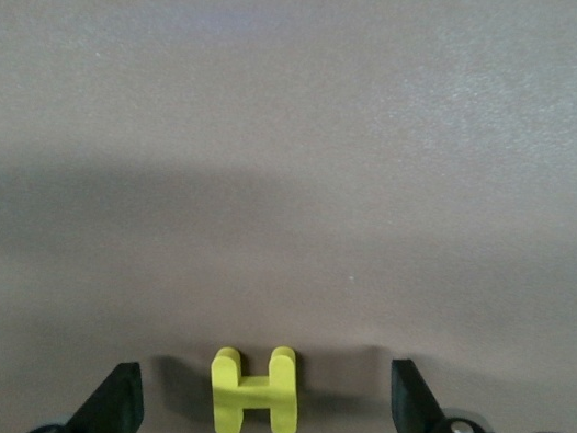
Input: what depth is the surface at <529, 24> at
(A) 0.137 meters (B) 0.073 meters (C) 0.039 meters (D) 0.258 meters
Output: A
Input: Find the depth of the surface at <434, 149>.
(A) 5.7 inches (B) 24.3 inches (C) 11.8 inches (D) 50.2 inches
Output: A
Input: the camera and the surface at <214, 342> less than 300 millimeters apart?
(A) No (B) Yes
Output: B
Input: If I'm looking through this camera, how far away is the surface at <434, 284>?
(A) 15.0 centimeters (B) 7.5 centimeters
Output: A
